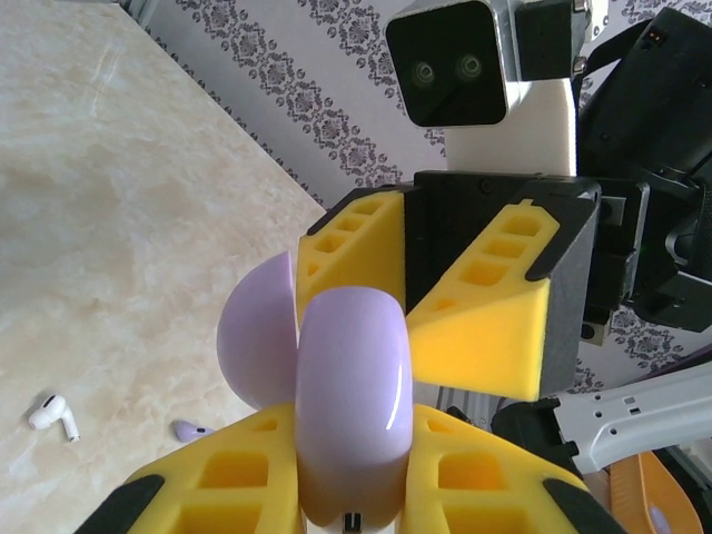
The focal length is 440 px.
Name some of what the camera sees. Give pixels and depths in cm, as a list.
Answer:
- white earbud [53,415]: 27.6 cm

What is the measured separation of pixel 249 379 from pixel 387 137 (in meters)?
0.614

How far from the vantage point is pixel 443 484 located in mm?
69

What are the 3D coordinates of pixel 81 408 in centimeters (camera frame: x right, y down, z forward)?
(-18.4, 9.5, 29.9)

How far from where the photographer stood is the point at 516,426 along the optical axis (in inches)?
17.17

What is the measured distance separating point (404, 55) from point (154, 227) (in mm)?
355

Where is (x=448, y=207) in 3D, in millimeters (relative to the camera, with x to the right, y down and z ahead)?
(40, -25, 176)

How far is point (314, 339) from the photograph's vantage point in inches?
2.90

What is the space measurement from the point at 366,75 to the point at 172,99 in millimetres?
273

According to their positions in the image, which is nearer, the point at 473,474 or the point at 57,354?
the point at 473,474

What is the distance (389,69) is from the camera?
622 millimetres

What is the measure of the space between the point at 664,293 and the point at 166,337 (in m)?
0.355

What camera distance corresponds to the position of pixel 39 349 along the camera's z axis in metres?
0.302

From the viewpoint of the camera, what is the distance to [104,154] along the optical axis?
1.460 ft

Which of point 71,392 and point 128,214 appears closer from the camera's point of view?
point 71,392

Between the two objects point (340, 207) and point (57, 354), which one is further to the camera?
point (57, 354)

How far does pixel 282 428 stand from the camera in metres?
0.077

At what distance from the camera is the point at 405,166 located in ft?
2.224
